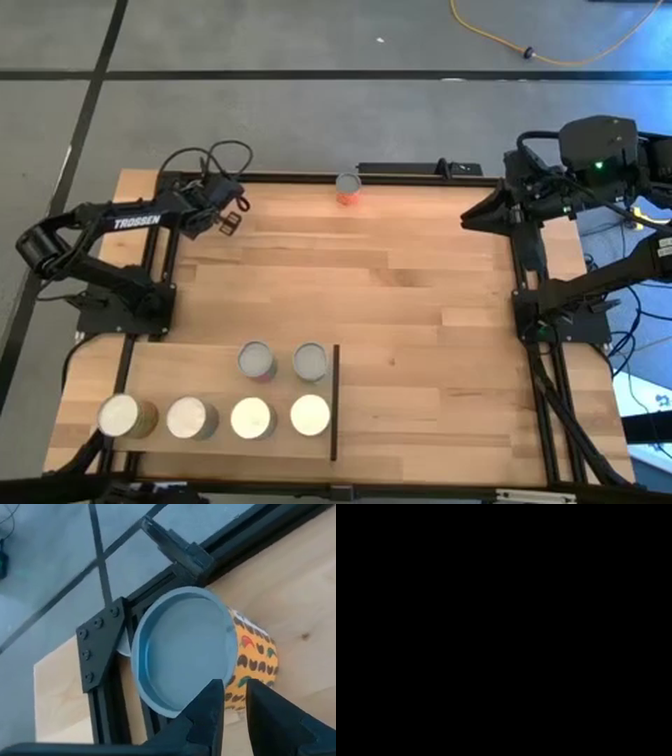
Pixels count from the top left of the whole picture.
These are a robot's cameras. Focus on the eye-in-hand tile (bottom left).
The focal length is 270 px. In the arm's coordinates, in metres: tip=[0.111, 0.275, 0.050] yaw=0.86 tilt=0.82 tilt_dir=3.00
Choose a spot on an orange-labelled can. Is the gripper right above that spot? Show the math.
Orange-labelled can: pixel (184, 650)
Where the gripper would land: (276, 704)
Error right in the image: about -0.030 m
Error up in the image: about 0.024 m
Image right, in the arm's axes = (cos(yaw), sin(yaw)) = (cos(0.86), sin(0.86)) = (0.652, 0.758)
Image up, in the arm's axes = (-sin(yaw), cos(yaw)) = (-0.758, 0.652)
Move = error right * image right + error up * image up = -0.030 * (0.652, 0.758) + 0.024 * (-0.758, 0.652) = (-0.038, -0.007) m
New position = tip + move = (0.111, 0.275) + (-0.038, -0.007) = (0.073, 0.268) m
Distance to move = sqrt((-0.038)^2 + (-0.007)^2) = 0.039 m
Lined up (within 0.02 m)? 0.039 >= 0.02, so no
